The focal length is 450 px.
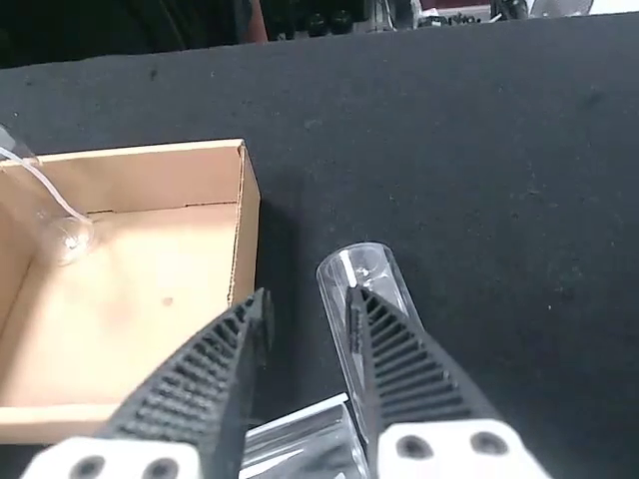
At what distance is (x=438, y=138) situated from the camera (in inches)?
11.92

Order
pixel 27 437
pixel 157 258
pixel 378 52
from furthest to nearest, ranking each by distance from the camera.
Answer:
pixel 378 52 → pixel 157 258 → pixel 27 437

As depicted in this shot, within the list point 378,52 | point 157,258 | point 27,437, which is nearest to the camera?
point 27,437

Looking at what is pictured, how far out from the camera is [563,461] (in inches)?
7.66

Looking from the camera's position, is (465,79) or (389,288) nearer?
(389,288)

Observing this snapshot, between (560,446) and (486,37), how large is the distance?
289mm

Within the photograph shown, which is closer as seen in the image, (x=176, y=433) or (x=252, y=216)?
(x=176, y=433)

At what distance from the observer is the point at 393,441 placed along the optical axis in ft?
0.254

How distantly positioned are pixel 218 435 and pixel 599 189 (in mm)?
267

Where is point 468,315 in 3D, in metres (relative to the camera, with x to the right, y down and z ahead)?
(0.080, 0.042, 0.234)

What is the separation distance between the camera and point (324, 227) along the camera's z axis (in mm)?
275

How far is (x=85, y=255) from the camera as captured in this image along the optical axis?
286 millimetres

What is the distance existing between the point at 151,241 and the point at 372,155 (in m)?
0.154

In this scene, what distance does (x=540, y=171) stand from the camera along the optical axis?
0.278 metres

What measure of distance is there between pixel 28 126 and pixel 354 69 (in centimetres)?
26.6

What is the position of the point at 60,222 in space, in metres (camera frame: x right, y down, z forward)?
(-0.169, -0.008, 0.303)

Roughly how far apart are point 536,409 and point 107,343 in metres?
0.221

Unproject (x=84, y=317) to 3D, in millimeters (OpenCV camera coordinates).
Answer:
(-132, 49, 262)

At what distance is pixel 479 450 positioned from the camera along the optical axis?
3.05 inches

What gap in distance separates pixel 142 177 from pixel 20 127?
17.0 centimetres

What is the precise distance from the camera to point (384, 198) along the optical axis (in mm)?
281

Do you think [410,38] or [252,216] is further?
[410,38]

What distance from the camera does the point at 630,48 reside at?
32.2 centimetres
